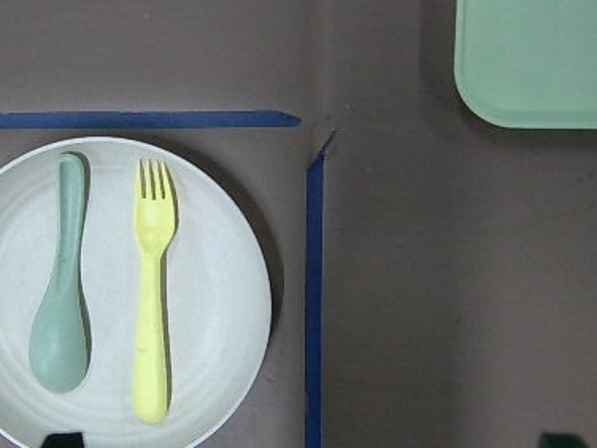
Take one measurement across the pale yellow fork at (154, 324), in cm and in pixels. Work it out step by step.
Actual size: about 16.3 cm
Edges: (154, 159), (154, 423)
Size in pixels = 423 - 159 = 264 px
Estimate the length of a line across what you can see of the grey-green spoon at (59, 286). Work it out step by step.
Actual size: about 15.1 cm
Edges: (59, 158), (59, 393)
Size in pixels = 393 - 158 = 235 px
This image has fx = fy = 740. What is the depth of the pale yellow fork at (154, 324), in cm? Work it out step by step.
Distance = focal length * actual size / size in pixels = 740 * 16.3 / 264 = 45.7 cm
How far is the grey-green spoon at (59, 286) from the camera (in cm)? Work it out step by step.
Distance = focal length * actual size / size in pixels = 740 * 15.1 / 235 = 47.5 cm
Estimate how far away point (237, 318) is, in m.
0.465
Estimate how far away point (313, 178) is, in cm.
45.1
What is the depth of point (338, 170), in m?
0.450
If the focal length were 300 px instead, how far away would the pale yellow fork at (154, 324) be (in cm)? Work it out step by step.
Distance = focal length * actual size / size in pixels = 300 * 16.3 / 264 = 18.5 cm
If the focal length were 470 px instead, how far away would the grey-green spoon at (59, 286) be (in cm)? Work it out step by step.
Distance = focal length * actual size / size in pixels = 470 * 15.1 / 235 = 30.2 cm
